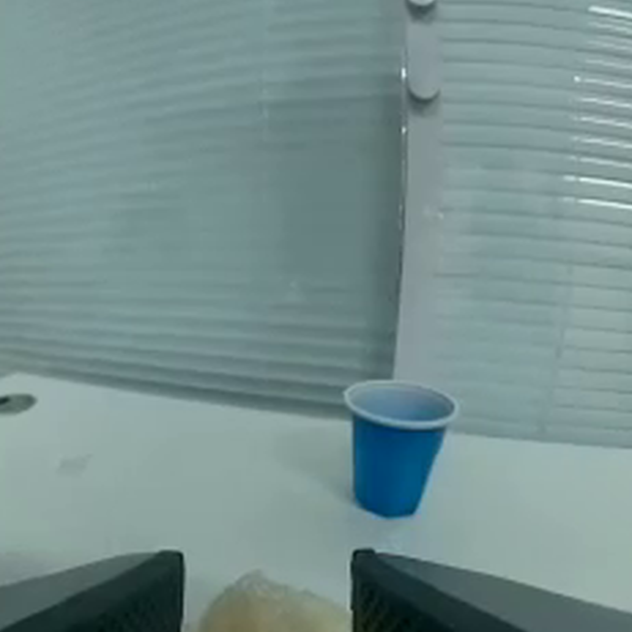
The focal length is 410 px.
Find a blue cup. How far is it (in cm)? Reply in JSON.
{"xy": [381, 439], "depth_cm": 23.5}
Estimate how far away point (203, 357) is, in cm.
49.7
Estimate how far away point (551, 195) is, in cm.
34.6
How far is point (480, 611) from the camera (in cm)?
6.6
